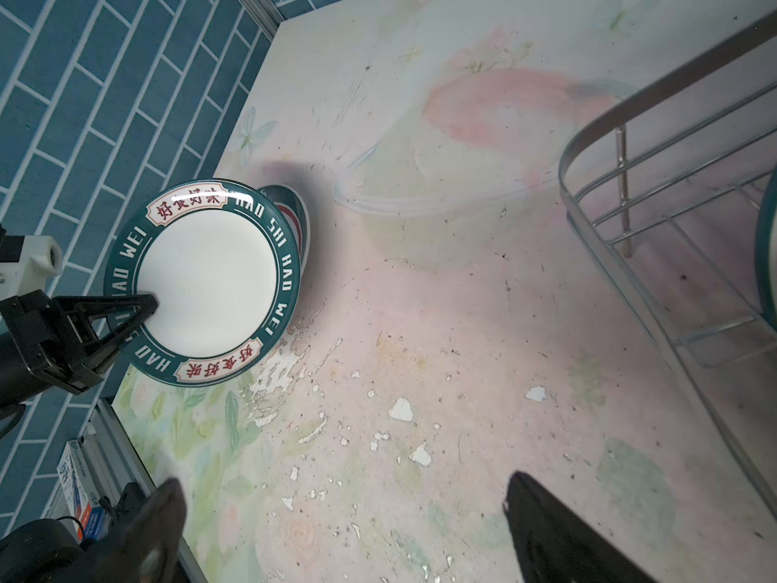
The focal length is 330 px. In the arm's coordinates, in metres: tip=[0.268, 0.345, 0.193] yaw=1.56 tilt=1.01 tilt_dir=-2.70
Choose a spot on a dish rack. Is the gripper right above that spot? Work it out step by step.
Dish rack: pixel (662, 217)
Going straight down, the gripper lands at: (483, 469)
Offset right in the image ~ 0.133 m
Offset up in the image ~ 0.140 m
Image right, in the arm's axes = (cos(yaw), sin(yaw)) = (cos(1.56), sin(1.56)) = (0.011, 1.000)
Image up, in the arm's axes = (-sin(yaw), cos(yaw)) = (-1.000, 0.011)
Move = offset right * image right + offset up * image up = 0.133 * (0.011, 1.000) + 0.140 * (-1.000, 0.011) = (-0.139, 0.135) m
New position = tip + move = (0.268, 0.345) + (-0.139, 0.135) = (0.129, 0.480) m
Distance to move = sqrt((-0.139)**2 + 0.135**2) = 0.194 m
Lined up (within 0.02 m)? 0.194 >= 0.02, so no
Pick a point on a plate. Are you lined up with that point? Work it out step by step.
Plate: pixel (205, 249)
Going straight down, the gripper lands at: (483, 469)
Offset right in the image ~ -0.219 m
Offset up in the image ~ 0.191 m
Image right, in the arm's axes = (cos(yaw), sin(yaw)) = (cos(1.56), sin(1.56)) = (0.011, 1.000)
Image up, in the arm's axes = (-sin(yaw), cos(yaw)) = (-1.000, 0.011)
Move = offset right * image right + offset up * image up = -0.219 * (0.011, 1.000) + 0.191 * (-1.000, 0.011) = (-0.193, -0.217) m
New position = tip + move = (0.268, 0.345) + (-0.193, -0.217) = (0.075, 0.128) m
Distance to move = sqrt((-0.193)**2 + (-0.217)**2) = 0.290 m
Lined up (within 0.02 m)? 0.290 >= 0.02, so no
